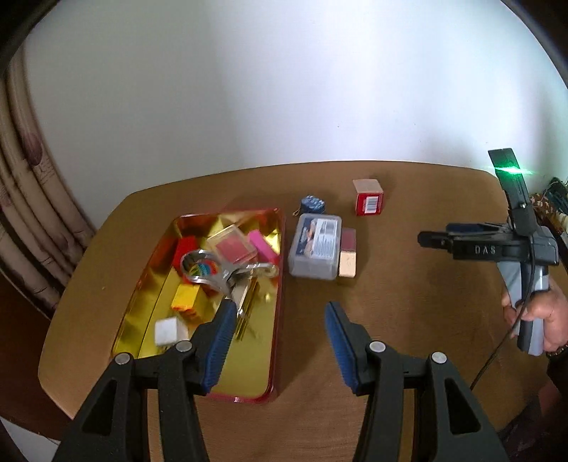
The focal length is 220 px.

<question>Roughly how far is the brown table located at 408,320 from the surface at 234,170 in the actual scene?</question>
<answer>47.2 cm</answer>
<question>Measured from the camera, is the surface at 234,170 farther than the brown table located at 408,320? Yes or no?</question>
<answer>yes</answer>
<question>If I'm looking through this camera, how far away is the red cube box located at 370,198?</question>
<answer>31.4 cm</answer>
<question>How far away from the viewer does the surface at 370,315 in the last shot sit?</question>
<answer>22.2 cm</answer>
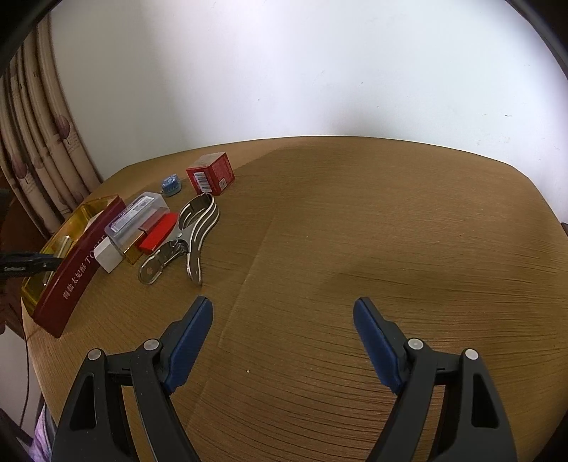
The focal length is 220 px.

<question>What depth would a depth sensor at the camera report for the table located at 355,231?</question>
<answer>19.5 cm</answer>
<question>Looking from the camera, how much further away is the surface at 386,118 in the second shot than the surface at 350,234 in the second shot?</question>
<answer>12.8 cm</answer>
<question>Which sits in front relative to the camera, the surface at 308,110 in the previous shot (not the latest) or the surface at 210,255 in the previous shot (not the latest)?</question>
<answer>the surface at 210,255 in the previous shot (not the latest)</answer>
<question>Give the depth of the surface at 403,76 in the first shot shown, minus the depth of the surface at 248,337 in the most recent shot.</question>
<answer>16.2 cm</answer>
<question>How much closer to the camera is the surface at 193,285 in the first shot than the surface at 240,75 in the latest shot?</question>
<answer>9.9 cm</answer>
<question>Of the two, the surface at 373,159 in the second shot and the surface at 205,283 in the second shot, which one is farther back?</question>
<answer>the surface at 373,159 in the second shot</answer>
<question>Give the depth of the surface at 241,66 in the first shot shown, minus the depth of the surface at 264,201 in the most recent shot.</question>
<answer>7.1 cm</answer>
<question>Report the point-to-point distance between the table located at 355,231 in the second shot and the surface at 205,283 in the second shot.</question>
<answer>14.4 cm</answer>
